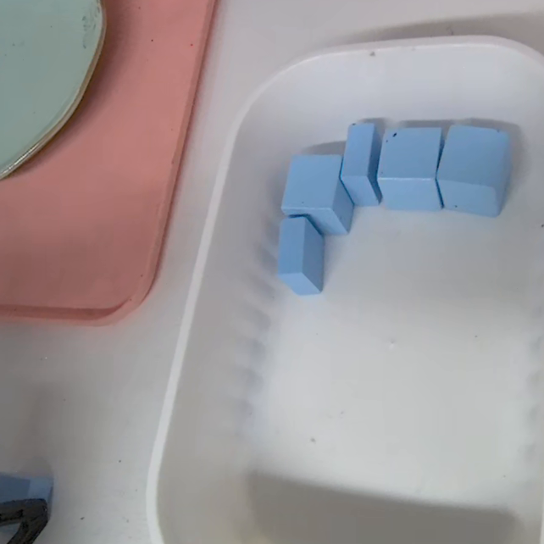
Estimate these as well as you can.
Quick one: is the narrow blue block located at (315,195) under 1 centimeter wide? Yes or no?
no
Say which is more distant from the camera: the narrow blue block located at (315,195) or the pink tray located at (44,244).
The pink tray is the more distant one.
